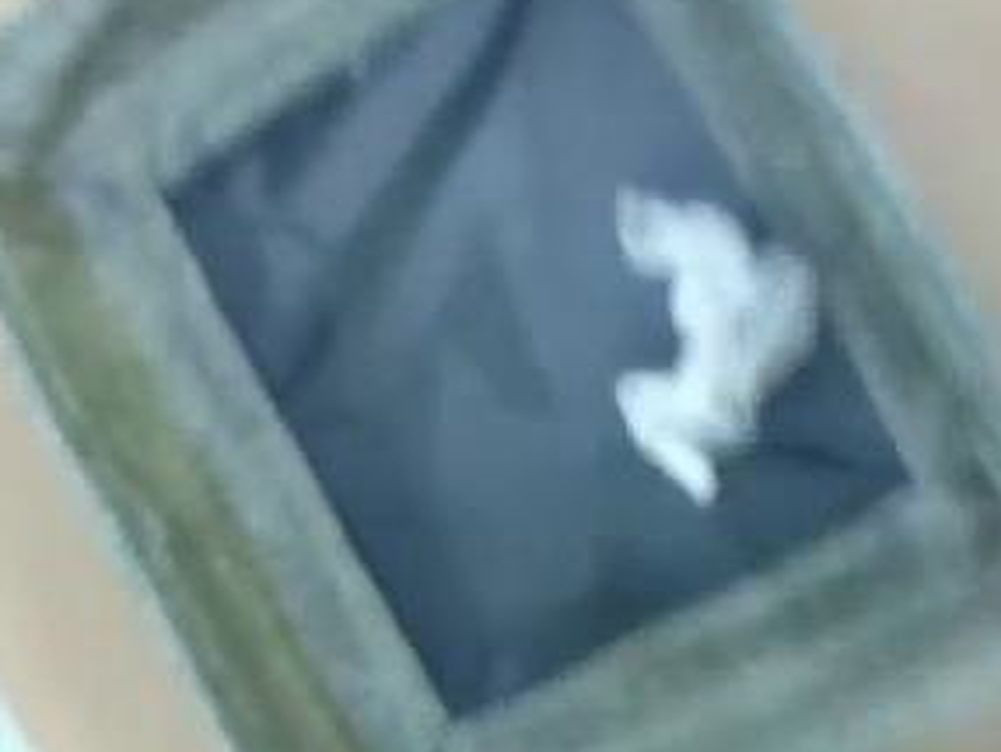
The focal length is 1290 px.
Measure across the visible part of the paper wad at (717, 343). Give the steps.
Real size ≈ 8.4 cm
Edge pixels: (717, 208), (717, 494)
Size in pixels = 494 − 208 = 286 px
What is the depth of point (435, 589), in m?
0.399
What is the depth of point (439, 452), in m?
0.394
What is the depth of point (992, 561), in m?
0.348
